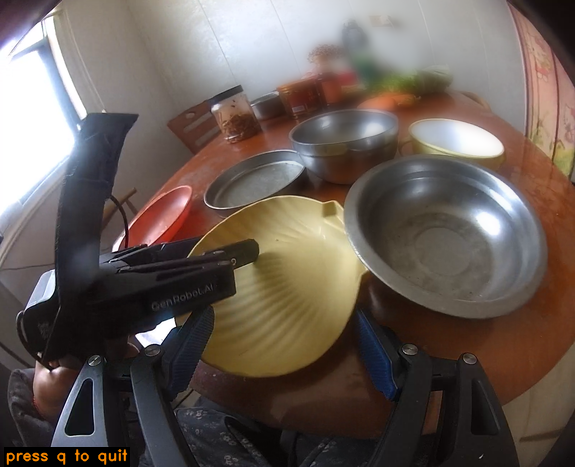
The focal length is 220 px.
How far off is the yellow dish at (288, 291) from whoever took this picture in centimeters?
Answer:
15.3 centimeters
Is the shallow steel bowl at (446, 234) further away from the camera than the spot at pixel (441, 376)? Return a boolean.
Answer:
true
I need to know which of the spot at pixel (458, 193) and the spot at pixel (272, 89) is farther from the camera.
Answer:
the spot at pixel (272, 89)
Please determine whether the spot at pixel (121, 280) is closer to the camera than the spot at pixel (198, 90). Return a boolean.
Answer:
true
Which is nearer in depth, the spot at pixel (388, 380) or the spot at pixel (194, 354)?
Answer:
the spot at pixel (388, 380)
